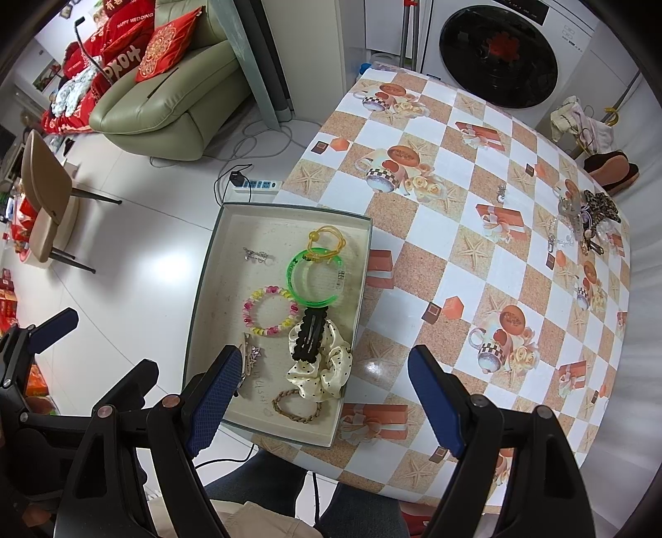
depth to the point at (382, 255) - 33 centimetres
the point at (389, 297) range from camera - 32 centimetres
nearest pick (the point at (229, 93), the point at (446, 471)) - the point at (446, 471)
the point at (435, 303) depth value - 32 centimetres
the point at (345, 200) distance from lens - 35 centimetres
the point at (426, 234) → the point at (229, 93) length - 101 centimetres
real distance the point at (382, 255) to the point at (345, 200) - 10 centimetres
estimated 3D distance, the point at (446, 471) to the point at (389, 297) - 28 centimetres
